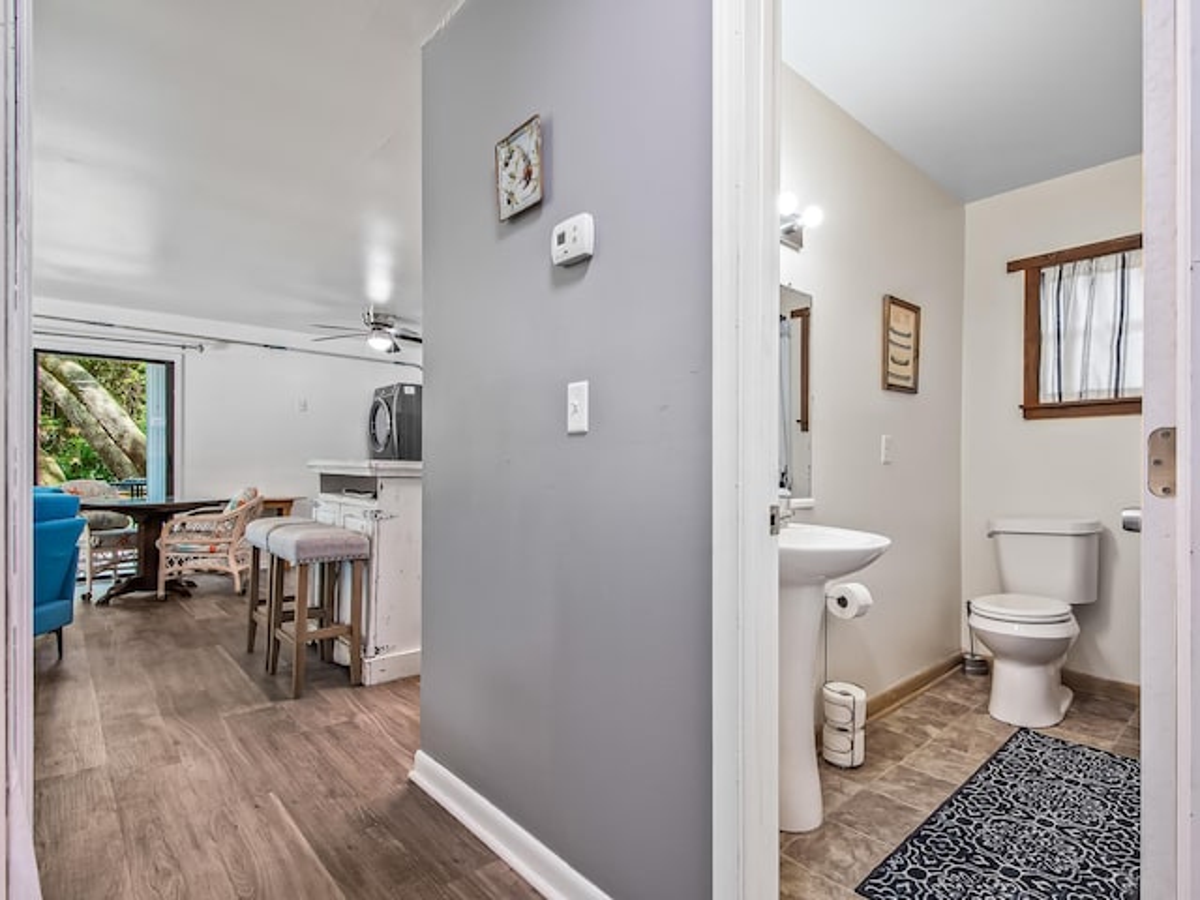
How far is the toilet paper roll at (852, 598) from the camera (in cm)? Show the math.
Edges: (825, 600), (873, 600)
Actual size ≈ 14.9 cm
Apparent size = 873 − 825 = 48 px
Focal length ≈ 610 px
Depth = focal length × actual size / apparent size = 610 × 14.9 / 48 = 189.4 cm
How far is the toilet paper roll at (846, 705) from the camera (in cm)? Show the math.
Edges: (844, 682), (844, 729)
Actual size ≈ 15.5 cm
Apparent size = 729 − 682 = 47 px
Depth = focal length × actual size / apparent size = 610 × 15.5 / 47 = 201.2 cm
